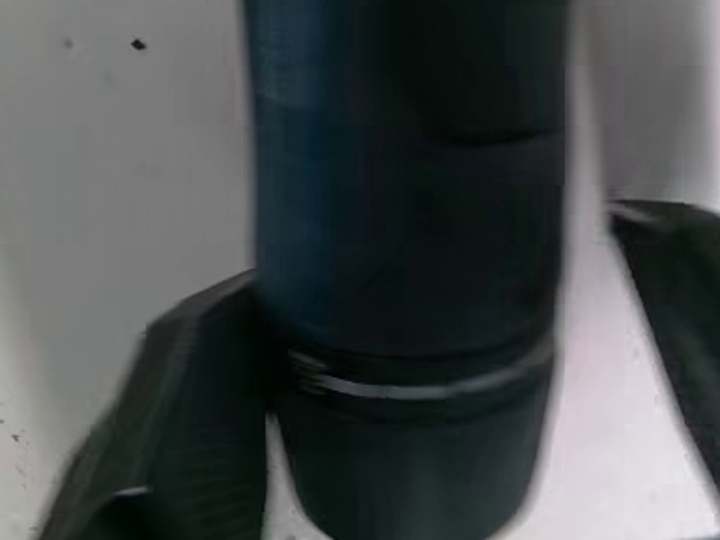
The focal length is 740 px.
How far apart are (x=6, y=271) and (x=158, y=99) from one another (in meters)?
0.048

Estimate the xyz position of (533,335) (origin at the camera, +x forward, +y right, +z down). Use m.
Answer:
(0.090, 0.021, 0.008)

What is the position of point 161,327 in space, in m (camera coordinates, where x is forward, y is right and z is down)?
(0.083, -0.022, 0.006)

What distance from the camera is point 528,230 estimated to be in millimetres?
85

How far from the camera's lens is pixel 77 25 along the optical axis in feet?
0.345

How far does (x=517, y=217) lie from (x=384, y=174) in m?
0.017

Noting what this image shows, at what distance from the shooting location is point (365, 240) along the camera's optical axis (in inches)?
3.10

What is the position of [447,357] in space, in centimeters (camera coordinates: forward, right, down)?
(8.4, 1.0, 1.0)

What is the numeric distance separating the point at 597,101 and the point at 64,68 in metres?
0.078

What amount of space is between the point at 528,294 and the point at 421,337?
0.048 ft

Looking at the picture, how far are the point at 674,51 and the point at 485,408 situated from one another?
0.166ft

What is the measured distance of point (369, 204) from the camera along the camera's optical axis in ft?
0.254

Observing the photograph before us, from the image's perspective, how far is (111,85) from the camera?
0.107 meters

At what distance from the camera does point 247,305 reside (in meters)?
0.092

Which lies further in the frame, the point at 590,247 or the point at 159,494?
the point at 590,247

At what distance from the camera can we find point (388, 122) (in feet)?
0.244

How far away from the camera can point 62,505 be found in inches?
2.72

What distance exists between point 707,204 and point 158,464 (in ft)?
0.246

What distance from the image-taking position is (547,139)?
0.279ft
